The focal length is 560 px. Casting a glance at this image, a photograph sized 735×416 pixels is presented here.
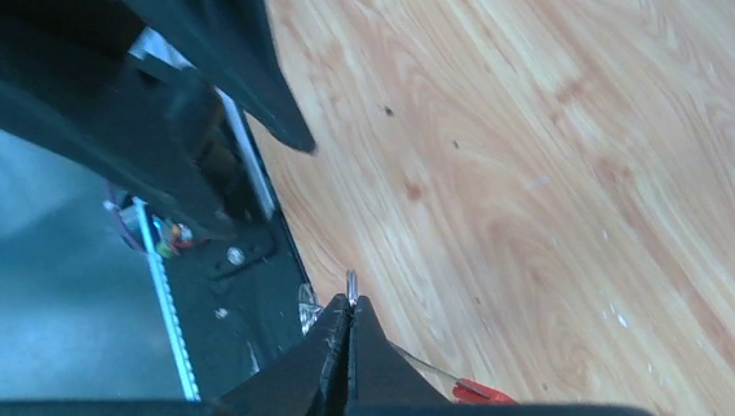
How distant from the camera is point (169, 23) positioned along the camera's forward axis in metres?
0.13

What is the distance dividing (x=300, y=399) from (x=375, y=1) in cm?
57.0

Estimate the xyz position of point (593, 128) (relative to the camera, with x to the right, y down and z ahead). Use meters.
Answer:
(0.197, -0.069, 0.483)

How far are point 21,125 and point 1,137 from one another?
590mm

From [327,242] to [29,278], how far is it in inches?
11.94

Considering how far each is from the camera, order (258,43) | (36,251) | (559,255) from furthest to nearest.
(36,251) > (559,255) > (258,43)

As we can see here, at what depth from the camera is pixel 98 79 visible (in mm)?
166

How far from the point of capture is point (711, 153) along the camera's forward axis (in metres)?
0.45

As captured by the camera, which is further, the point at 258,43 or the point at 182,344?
the point at 182,344

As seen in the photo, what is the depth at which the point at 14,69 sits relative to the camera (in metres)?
0.14

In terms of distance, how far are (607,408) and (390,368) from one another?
61 mm

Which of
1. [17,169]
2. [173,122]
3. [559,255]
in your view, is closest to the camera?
[173,122]

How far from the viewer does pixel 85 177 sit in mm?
578

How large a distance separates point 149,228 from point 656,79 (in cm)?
48.6

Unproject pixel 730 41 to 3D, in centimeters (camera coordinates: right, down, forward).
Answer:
(32.0, -14.6, 48.8)

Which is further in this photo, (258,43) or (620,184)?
(620,184)

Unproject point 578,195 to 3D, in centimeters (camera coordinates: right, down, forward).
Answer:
(17.6, -1.0, 46.2)

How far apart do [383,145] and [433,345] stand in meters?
0.19

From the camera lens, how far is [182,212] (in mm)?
150

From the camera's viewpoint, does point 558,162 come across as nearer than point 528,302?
No

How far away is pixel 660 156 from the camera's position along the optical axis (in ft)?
1.51

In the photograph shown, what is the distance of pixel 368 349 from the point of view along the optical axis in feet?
0.33

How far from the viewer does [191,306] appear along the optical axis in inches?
19.33
